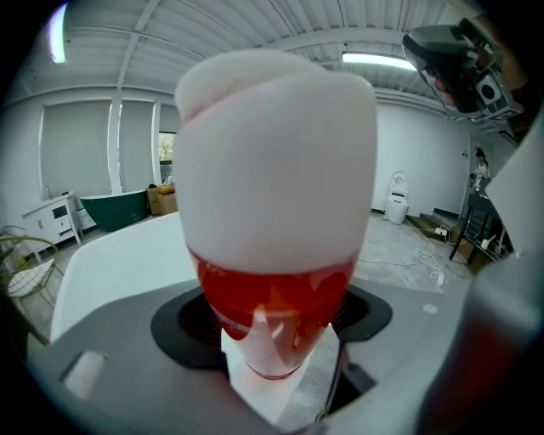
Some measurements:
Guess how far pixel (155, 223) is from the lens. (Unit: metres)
0.437 metres

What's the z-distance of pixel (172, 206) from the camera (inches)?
66.1 inches

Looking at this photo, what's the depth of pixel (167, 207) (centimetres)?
162.9 centimetres

